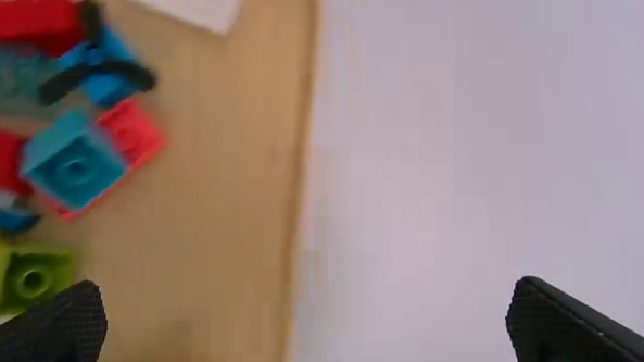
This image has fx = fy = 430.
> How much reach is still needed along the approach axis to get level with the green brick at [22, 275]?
0.085 meters
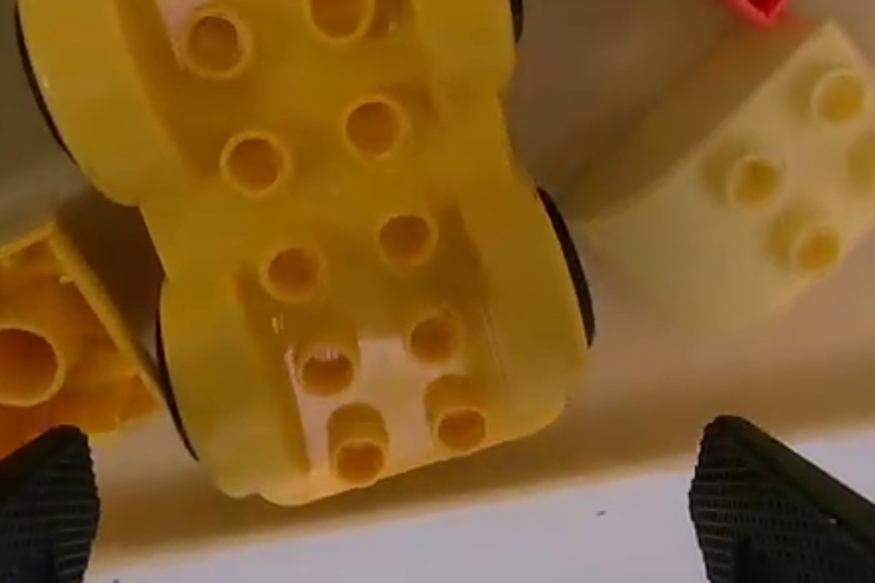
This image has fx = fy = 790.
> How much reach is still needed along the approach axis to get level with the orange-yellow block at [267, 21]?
0.025 meters
